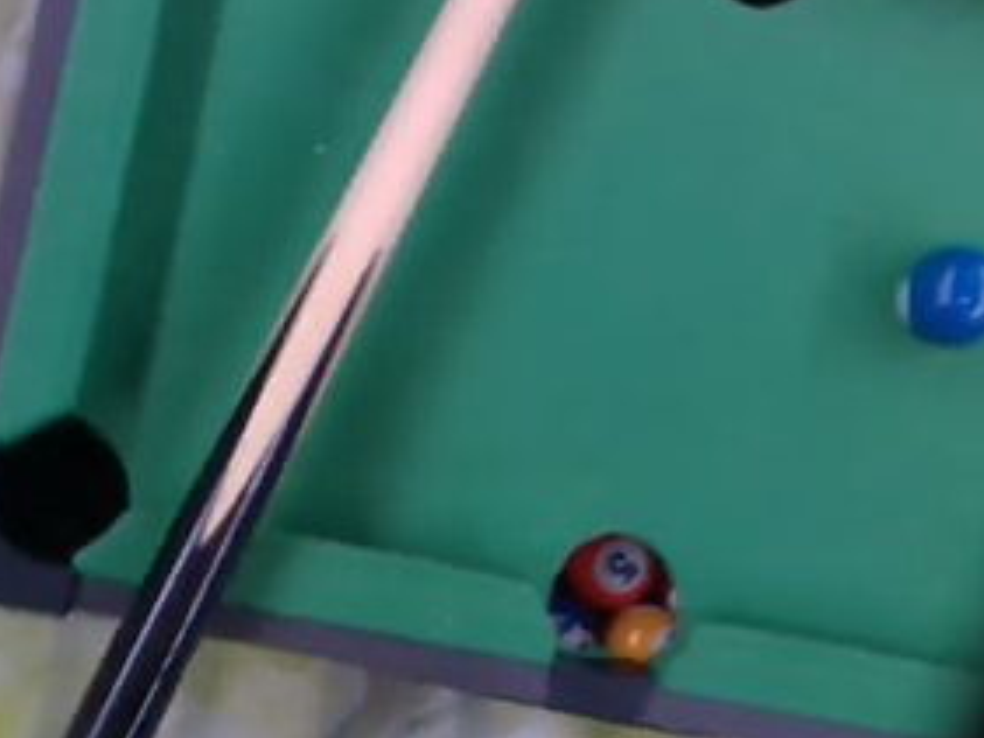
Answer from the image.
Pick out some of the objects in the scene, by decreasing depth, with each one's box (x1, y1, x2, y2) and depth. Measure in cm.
- red billiard ball: [564, 535, 669, 612], 43.1 cm
- orange billiard ball: [602, 605, 676, 665], 43.1 cm
- blue billiard ball: [546, 588, 602, 654], 43.1 cm

